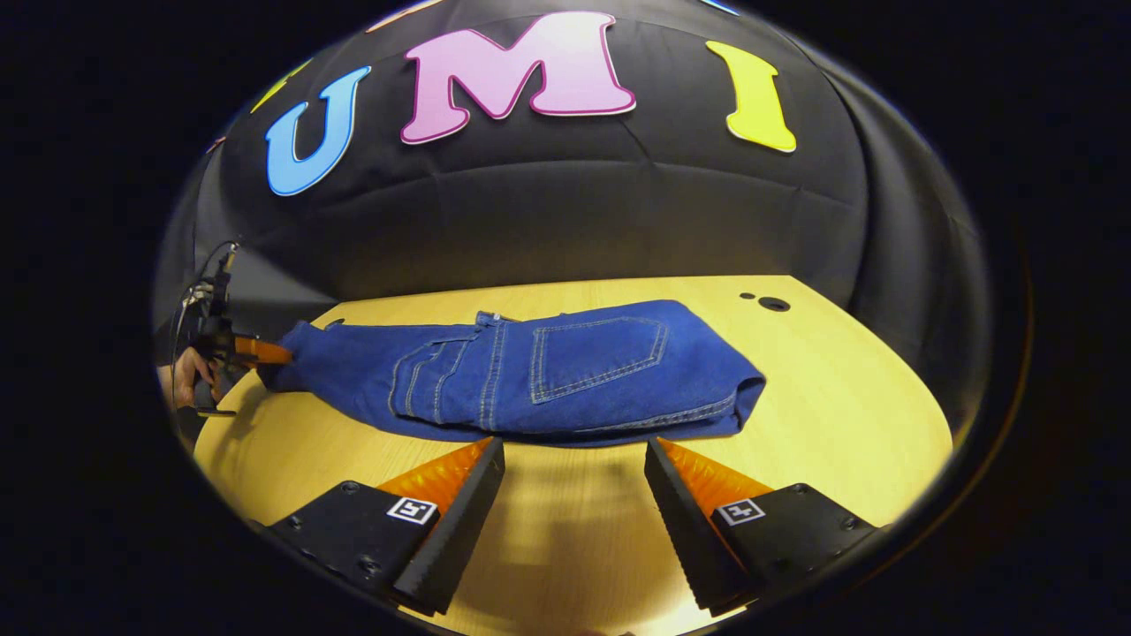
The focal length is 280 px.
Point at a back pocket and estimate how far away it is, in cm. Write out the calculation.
Position in the image: (587, 354)
Edge pixels: (531, 366), (663, 349)
Apparent size = √((663 − 531)² + (366 − 349)²) = 133 px
True size ≈ 12.4 cm
Distance from the camera = focal length × true size / apparent size = 280 × 12.4 / 133 = 26.1 cm
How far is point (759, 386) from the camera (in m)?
0.192
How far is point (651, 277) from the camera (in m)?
0.503
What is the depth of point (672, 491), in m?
0.089
